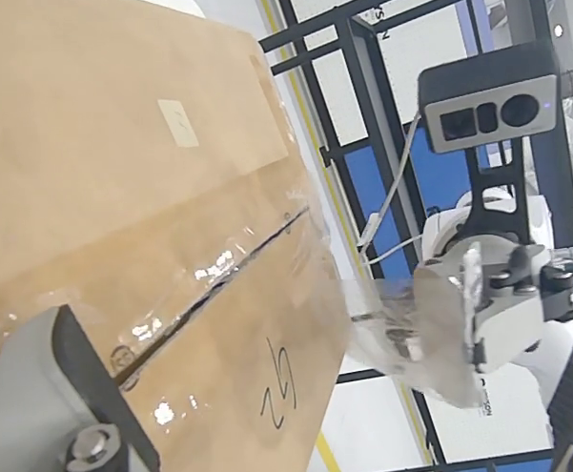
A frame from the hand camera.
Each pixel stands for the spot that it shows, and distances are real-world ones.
spatial distance the point at column 283, row 280 to the point at column 68, row 86: 14 cm
distance the point at column 29, row 259 to the point at column 56, row 215: 2 cm
which farther the point at column 283, row 280 or the point at column 20, row 249: the point at column 283, row 280
the point at column 56, row 215 depth value: 14 cm
the point at column 71, row 205 ↔ the point at column 193, row 195 distance: 7 cm
shallower of the point at column 71, row 205 and the point at column 193, row 195: the point at column 71, row 205
the point at column 68, row 86-the point at column 29, row 259 closer to camera: the point at column 29, row 259
